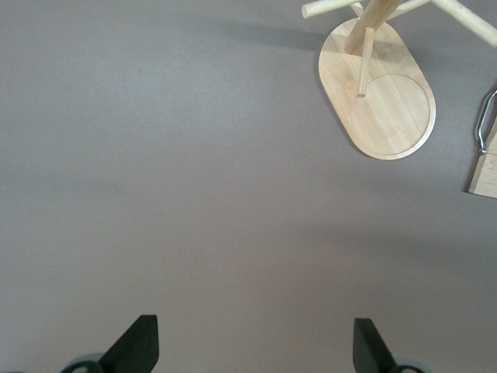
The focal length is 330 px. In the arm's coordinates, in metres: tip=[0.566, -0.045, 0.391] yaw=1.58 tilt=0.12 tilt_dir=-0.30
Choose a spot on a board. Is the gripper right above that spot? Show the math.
Board: pixel (390, 122)
Spot straight below the gripper: (279, 199)
Error right in the picture ~ 0.175 m
Error up in the picture ~ 0.121 m
Picture right, in the arm's axes = (cos(yaw), sin(yaw)) = (cos(1.58), sin(1.58)) = (-0.009, 1.000)
Picture up, in the arm's axes = (-sin(yaw), cos(yaw)) = (-1.000, -0.009)
Move = error right * picture right + error up * picture up = 0.175 * (-0.009, 1.000) + 0.121 * (-1.000, -0.009) = (-0.123, 0.174) m
Target = tip + move = (0.566, -0.045) + (-0.123, 0.174) = (0.443, 0.129) m
Distance to move = sqrt((-0.123)**2 + 0.174**2) = 0.213 m
Lined up (within 0.02 m)? 0.213 >= 0.02, so no
